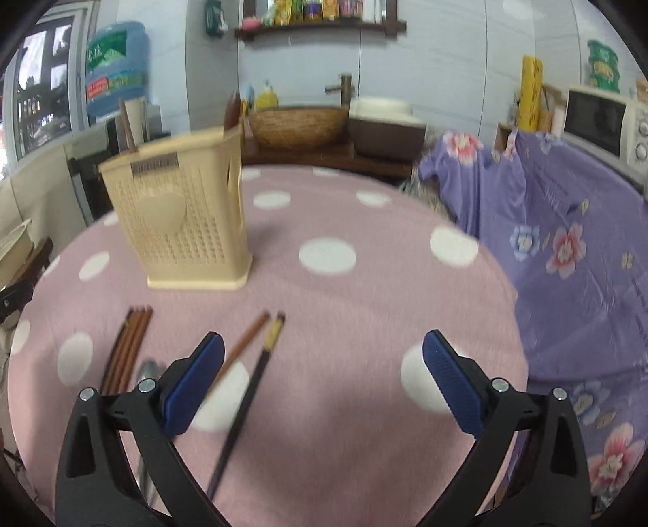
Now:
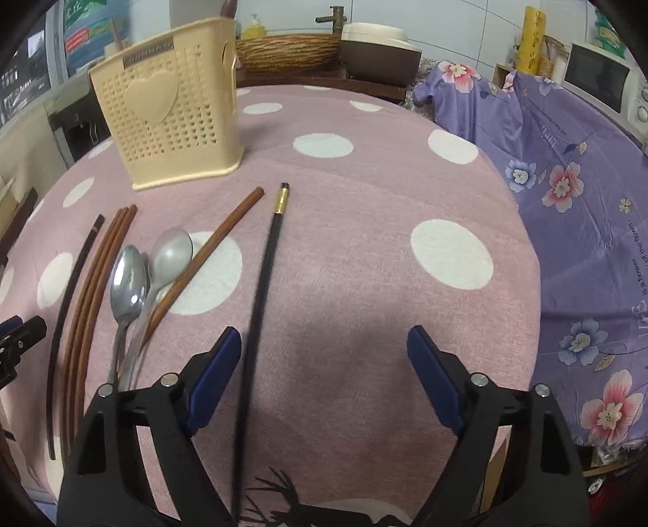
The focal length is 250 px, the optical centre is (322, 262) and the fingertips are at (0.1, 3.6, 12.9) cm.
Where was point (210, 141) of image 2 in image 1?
[219, 255]
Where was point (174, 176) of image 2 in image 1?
[187, 281]
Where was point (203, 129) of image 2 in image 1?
[212, 243]
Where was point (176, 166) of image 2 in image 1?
[188, 272]
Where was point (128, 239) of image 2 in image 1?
[146, 345]
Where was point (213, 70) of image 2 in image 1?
[218, 191]
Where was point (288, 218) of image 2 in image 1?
[290, 350]
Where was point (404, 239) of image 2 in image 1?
[396, 367]
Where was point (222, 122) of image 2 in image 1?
[229, 239]
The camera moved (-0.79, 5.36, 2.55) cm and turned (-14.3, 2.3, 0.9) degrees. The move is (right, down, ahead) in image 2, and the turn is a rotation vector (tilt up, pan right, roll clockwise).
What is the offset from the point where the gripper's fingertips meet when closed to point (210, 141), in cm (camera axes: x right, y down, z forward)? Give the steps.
Match in image 1: (219, 255)
Lens distortion: too large to triangulate
Depth by eye ≈ 19.6 cm
Right of the camera ≈ -10.5 cm
Down from the camera ≈ -11.3 cm
From the fingertips = (right, down, depth) - fingertips = (-10.5, -11.3, 19.6) - (0.1, 3.6, 12.9) = (-10.6, -14.9, 6.7) cm
Between the fingers? no
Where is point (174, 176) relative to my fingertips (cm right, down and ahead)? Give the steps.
Match in image 1: (187, 281)
Lens distortion: too large to triangulate
Depth by eye ≈ 21.8 cm
Right of the camera ≈ -15.6 cm
Down from the camera ≈ -9.1 cm
From the fingertips = (right, down, depth) - fingertips = (-15.6, -9.1, 21.8) - (0.1, 3.6, 12.9) = (-15.7, -12.7, 8.9) cm
Between the fingers? no
